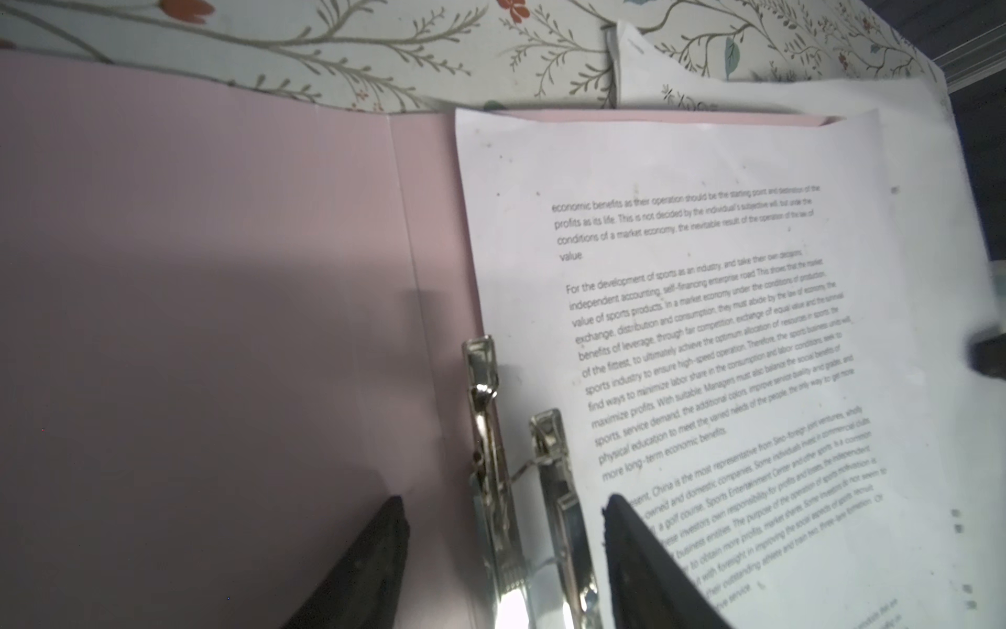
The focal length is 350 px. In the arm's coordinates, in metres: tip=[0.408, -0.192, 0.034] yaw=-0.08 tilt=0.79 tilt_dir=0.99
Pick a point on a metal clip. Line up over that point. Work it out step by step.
Metal clip: pixel (485, 414)
Where the gripper would land: (483, 507)
Gap right in the image ≈ -0.002 m
Gap up in the image ≈ 0.025 m
Image right, in the arm's axes = (cos(yaw), sin(yaw)) = (cos(-0.08), sin(-0.08)) = (0.997, -0.080)
Image up, in the arm's axes = (-sin(yaw), cos(yaw)) = (0.080, 0.997)
Move = gap right × image right + gap up × image up = -0.002 × (0.997, -0.080) + 0.025 × (0.080, 0.997) = (0.000, 0.025) m
New position = tip + move = (0.408, -0.192) + (0.000, 0.025) = (0.408, -0.167) m
Distance to move = √(0.000² + 0.025²) = 0.025 m
Already lined up (within 0.02 m)? 0.025 ≥ 0.02, so no
